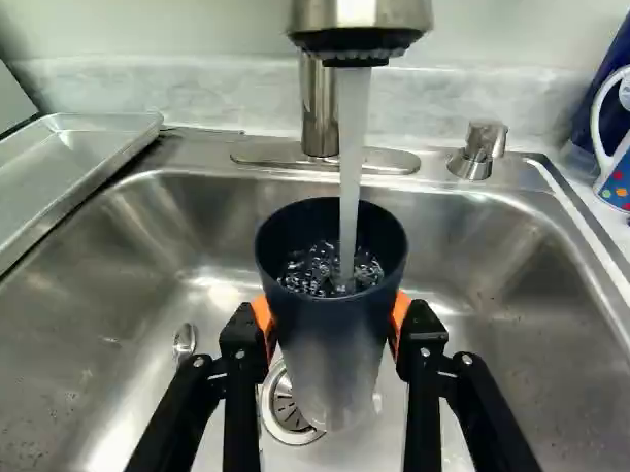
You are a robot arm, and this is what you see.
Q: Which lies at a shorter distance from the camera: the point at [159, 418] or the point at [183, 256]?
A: the point at [159, 418]
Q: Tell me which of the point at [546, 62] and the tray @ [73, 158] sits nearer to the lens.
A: the point at [546, 62]
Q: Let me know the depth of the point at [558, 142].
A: 33.9 cm
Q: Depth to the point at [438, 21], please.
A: 30.6 cm
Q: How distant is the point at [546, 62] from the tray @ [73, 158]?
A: 68.8 cm
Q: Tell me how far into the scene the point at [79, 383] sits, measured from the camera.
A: 29.7 cm
